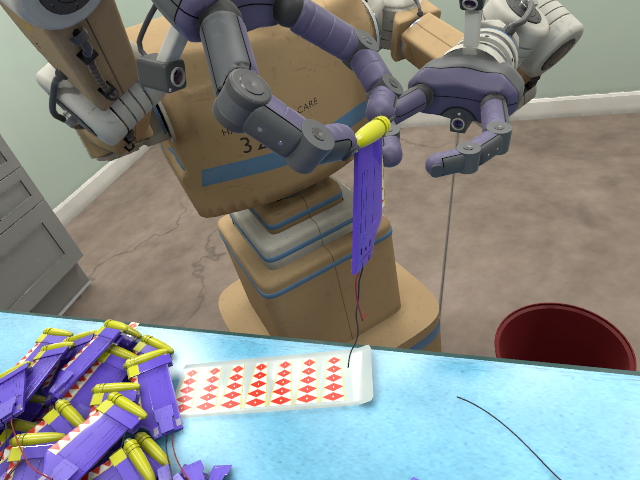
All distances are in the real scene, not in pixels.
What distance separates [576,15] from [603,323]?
5.000 feet

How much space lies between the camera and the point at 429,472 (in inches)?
12.47

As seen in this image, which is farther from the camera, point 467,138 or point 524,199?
point 467,138

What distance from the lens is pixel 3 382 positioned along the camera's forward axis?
42.0 cm

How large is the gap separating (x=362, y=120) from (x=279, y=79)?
23.0 cm

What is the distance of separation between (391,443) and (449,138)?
2074 mm

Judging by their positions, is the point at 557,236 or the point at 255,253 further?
the point at 557,236

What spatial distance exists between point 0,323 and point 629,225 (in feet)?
5.670

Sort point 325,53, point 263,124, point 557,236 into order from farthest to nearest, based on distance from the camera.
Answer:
point 557,236 → point 325,53 → point 263,124

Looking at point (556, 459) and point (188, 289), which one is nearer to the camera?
point (556, 459)

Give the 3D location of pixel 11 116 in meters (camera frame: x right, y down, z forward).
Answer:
(-1.398, -0.560, 2.059)

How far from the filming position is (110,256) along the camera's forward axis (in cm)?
201.4

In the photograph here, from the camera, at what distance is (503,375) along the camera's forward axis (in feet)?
1.188

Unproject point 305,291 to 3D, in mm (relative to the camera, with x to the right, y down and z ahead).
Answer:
(-31, 110, 973)

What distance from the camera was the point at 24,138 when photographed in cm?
211.9

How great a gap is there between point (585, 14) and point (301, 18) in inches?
83.95

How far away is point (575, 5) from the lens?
1872 millimetres

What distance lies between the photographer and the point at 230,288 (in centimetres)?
137.3

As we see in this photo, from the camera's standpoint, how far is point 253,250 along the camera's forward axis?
40.55 inches

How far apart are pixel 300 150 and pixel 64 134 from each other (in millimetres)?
2542

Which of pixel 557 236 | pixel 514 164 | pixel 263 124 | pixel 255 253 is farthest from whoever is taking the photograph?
pixel 514 164

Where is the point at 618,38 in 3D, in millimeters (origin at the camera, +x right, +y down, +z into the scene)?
(1252, -845, 1905)

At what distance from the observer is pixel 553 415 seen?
330mm
